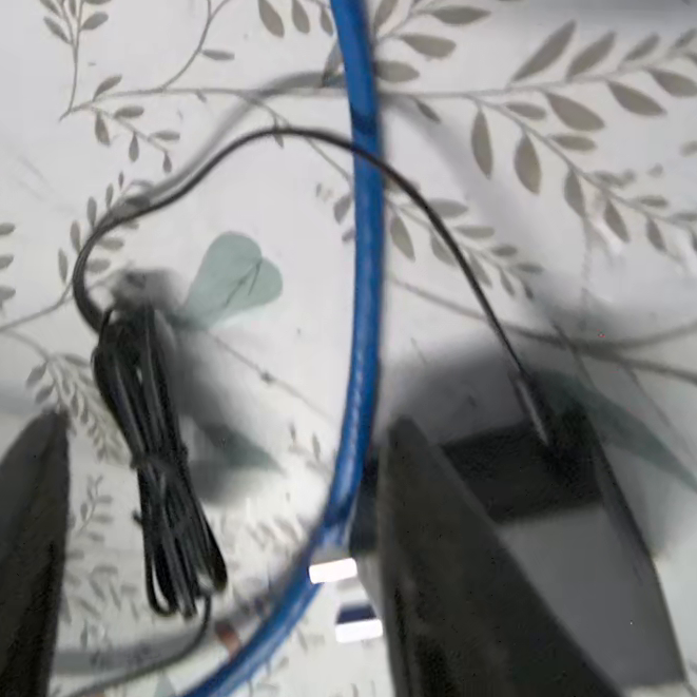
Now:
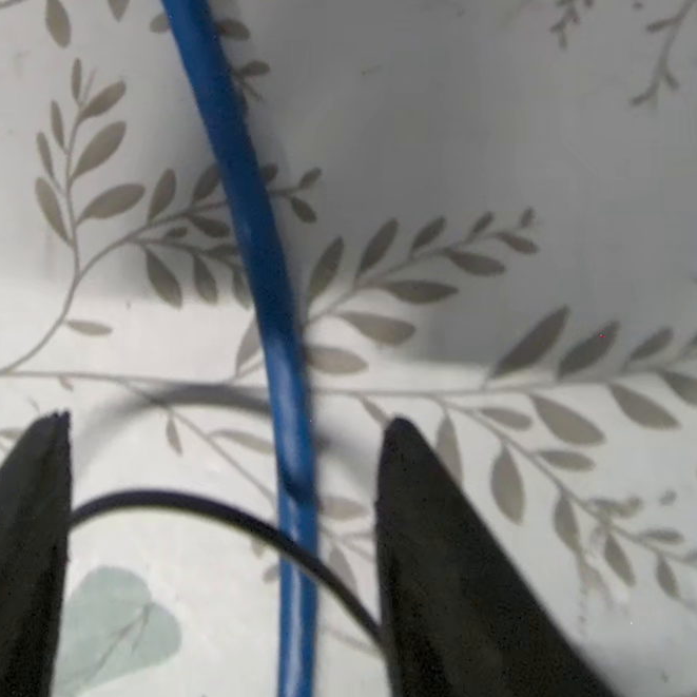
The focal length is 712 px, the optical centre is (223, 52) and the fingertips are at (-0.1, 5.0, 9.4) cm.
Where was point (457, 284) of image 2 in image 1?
[488, 8]
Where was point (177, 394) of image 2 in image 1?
[280, 102]
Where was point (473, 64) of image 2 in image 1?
out of view
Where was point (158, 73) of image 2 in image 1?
out of view
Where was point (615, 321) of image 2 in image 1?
[612, 31]
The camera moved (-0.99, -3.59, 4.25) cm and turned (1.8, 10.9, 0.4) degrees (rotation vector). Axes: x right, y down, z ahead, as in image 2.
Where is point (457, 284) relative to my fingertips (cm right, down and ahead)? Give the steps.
In image 1: (488, 8)
Lens distortion: small
Corrected for the turn = (488, 8) rotated by (-1.8, -10.9, -0.4) degrees = (342, 31)
Disparity in y = 31 - 284 = -253 px
Pixels from centre = 31 - 52 = -21 px
Depth = (focal length * move down - pixels from centre * move ahead) / disparity = (712 * (-3.59) - (-21) * 4.25) / (-253) = (-2556.08 - (-89.25)) / (-253) = -2466.83 / (-253) = 9.8 cm
Right of the camera ≈ 3.2 cm
Down from the camera ≈ 3.0 cm
Offset = (right, down, depth) - fingertips = (3.2, 3.0, 9.8) - (-0.1, 5.0, 9.4) = (3.3, -2.0, 0.4) cm
Between the fingers? maybe
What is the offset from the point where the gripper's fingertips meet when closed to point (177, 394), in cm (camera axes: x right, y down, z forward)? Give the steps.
In image 1: (280, 102)
Lens distortion: small
Corrected for the turn = (280, 102) rotated by (-1.8, -10.9, -0.4) degrees = (144, 125)
Disparity in y = 125 - 394 = -269 px
Pixels from centre = 125 - 52 = 73 px
Depth = (focal length * move down - pixels from centre * move ahead) / disparity = (712 * (-3.59) - 73 * 4.25) / (-269) = (-2556.08 - 310.25) / (-269) = -2866.33 / (-269) = 10.7 cm
Right of the camera ≈ -0.7 cm
Down from the camera ≈ 4.8 cm
Offset = (right, down, depth) - fingertips = (-0.7, 4.8, 10.7) - (-0.1, 5.0, 9.4) = (-0.6, -0.2, 1.3) cm
Between the fingers? maybe
